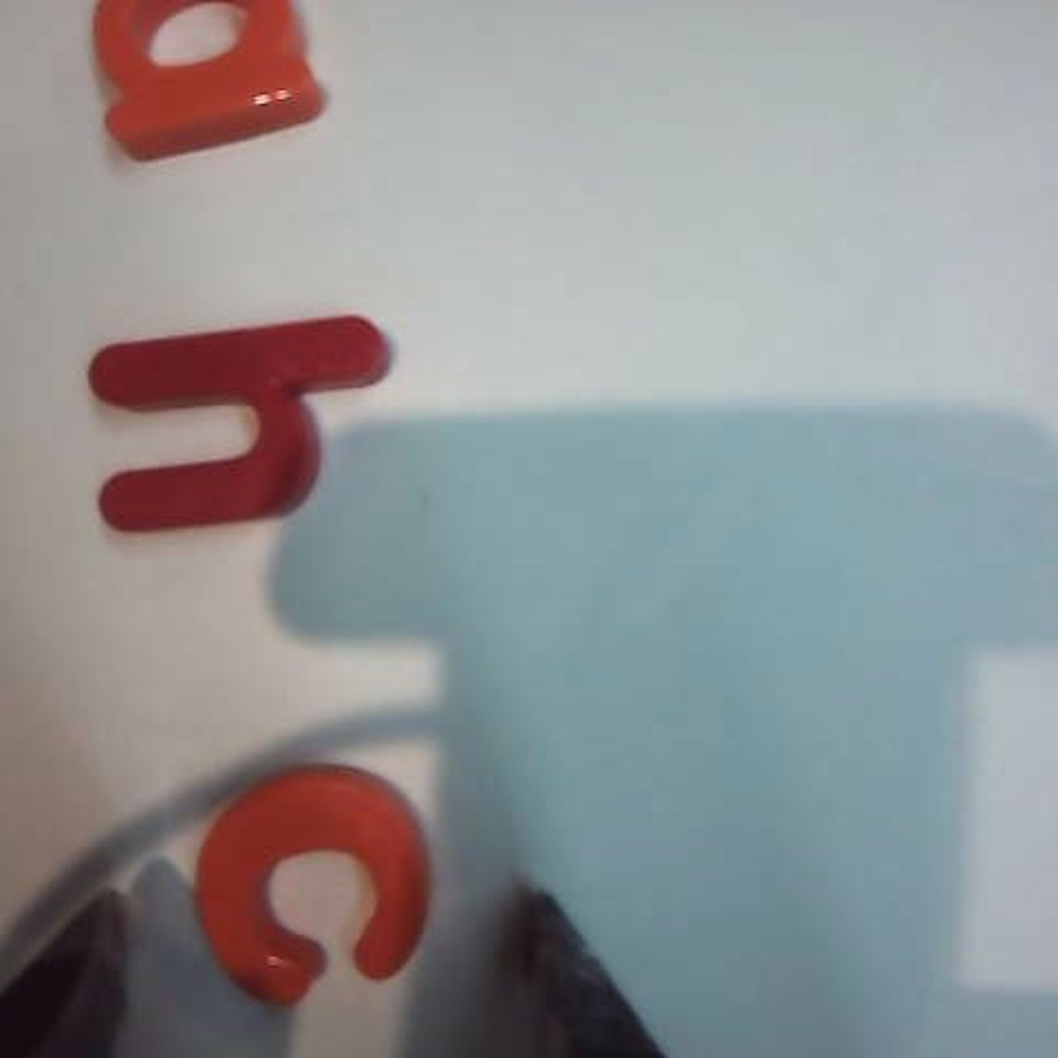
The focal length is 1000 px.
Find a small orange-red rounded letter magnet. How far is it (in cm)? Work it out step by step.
Pixel: (252, 89)
Edges: (114, 81), (304, 56)
Span in the image = √((304 - 114)² + (81 - 56)²) = 192 px
Actual span ≈ 2.1 cm
Distance = focal length × actual span / span in the image = 1000 × 2.1 / 192 = 10.9 cm
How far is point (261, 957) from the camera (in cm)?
10.3
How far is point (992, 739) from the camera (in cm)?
9.9
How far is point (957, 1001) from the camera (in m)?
0.098
